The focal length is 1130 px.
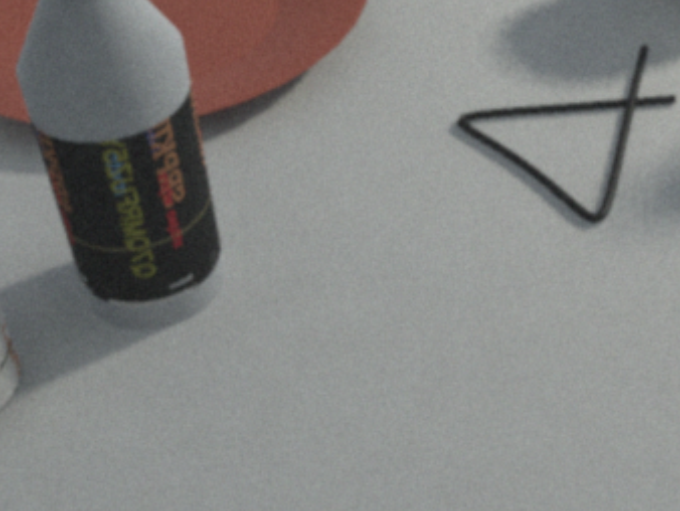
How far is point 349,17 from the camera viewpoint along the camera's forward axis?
0.648 meters

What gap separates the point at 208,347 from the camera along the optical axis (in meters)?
0.488

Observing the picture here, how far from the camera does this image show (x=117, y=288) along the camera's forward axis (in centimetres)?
48.2

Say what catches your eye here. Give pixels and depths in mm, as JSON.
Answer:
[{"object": "bottle", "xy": [117, 133], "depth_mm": 426}]

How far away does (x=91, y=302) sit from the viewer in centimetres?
50.3

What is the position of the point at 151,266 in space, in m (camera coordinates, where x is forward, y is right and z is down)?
(0.474, -0.080, 0.005)

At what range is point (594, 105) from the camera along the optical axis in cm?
59.1

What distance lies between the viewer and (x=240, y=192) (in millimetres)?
565

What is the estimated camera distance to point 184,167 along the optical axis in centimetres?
45.6

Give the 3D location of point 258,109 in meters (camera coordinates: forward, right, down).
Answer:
(0.617, -0.045, -0.080)

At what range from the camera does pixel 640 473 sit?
0.426 meters
